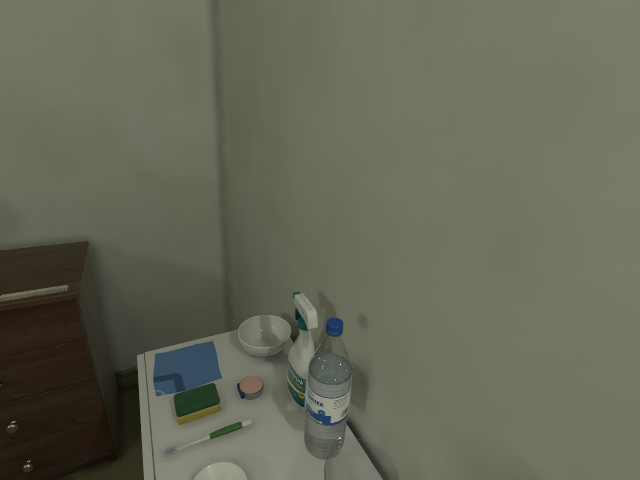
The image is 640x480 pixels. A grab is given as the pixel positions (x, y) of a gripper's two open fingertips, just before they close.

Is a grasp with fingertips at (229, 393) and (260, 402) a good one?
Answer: No

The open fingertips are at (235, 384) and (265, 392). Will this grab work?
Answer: Yes

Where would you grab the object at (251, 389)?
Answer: [[232, 391], [268, 387]]

